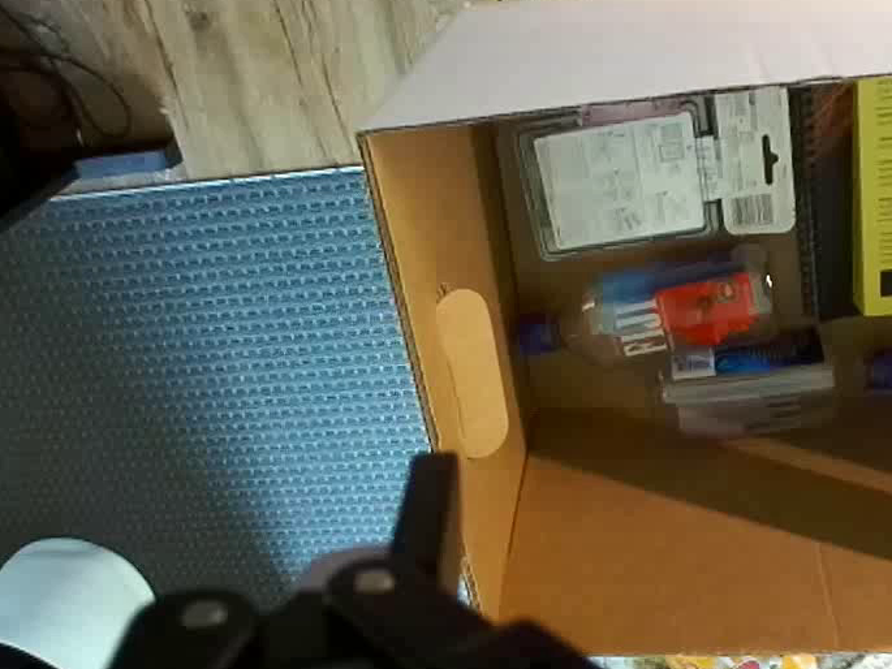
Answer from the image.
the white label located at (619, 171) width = 9.6cm
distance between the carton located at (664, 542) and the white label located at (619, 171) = 22.9cm
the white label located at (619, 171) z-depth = 58.4cm
